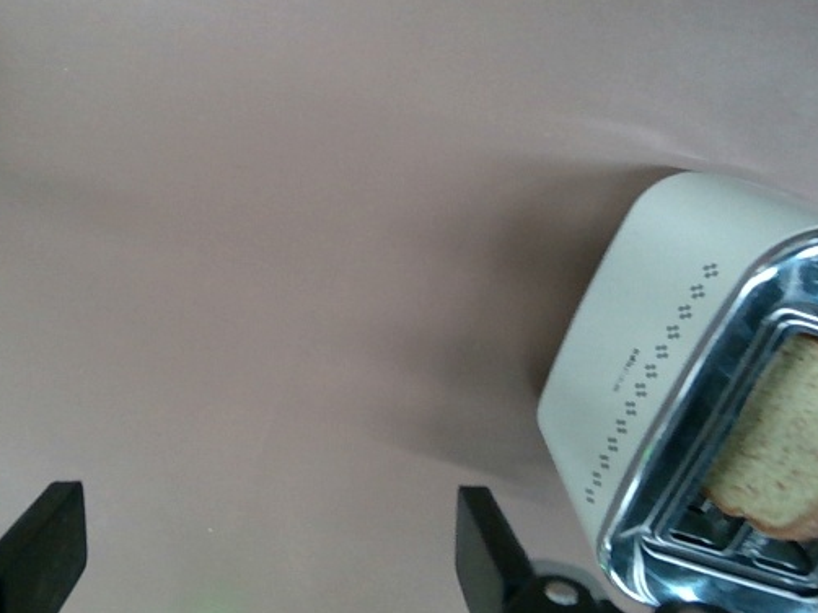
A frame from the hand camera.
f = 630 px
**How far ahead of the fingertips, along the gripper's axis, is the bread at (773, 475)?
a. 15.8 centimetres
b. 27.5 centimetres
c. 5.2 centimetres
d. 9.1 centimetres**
a

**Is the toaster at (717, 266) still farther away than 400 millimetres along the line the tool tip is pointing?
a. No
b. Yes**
a

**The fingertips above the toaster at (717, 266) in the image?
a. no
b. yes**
a

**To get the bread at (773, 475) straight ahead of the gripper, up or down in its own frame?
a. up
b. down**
b

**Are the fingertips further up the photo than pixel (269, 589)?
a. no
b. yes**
b

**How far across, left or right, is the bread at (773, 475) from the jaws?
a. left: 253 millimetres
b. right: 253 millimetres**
b

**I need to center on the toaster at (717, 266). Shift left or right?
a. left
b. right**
b

